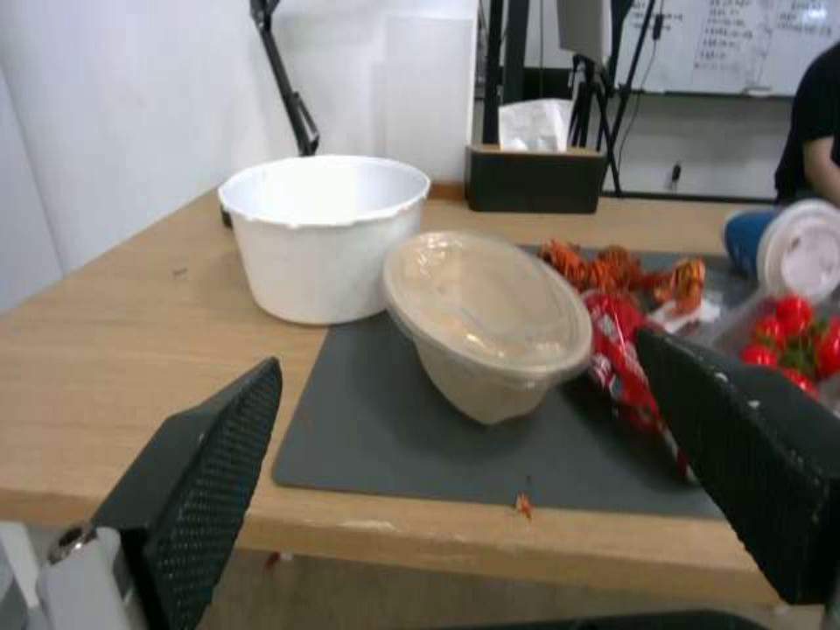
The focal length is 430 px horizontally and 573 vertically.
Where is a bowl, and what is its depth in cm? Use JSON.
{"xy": [503, 339], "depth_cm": 28.2}
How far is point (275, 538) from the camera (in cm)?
27.2
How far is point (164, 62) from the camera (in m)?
0.797
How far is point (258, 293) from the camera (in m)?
0.443
